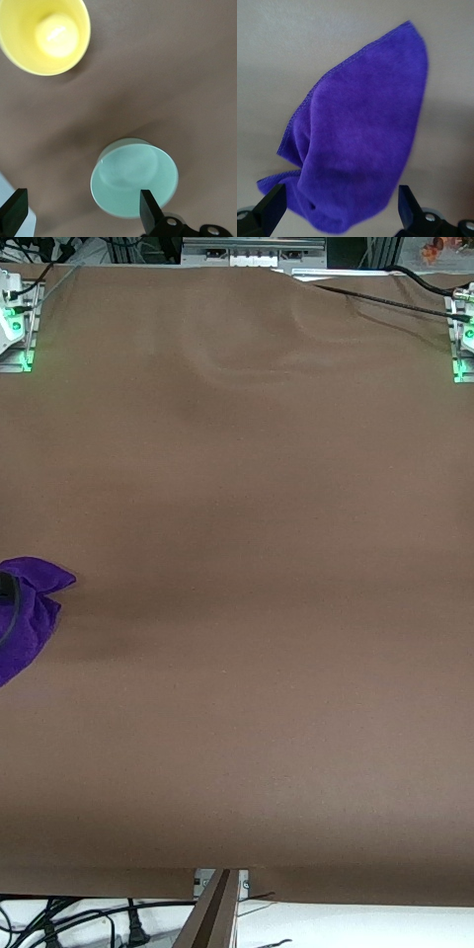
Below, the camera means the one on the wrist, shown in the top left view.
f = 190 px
In its own frame, the gripper should go toward the cup @ x=42, y=34 by 50 millimeters left and 153 millimeters up.
The gripper's remaining advance to be level with the cup @ x=42, y=34 is 60 millimeters.
Measured along the approach axis, the fingertips are short of the bowl @ x=134, y=177 by 144 millimeters.
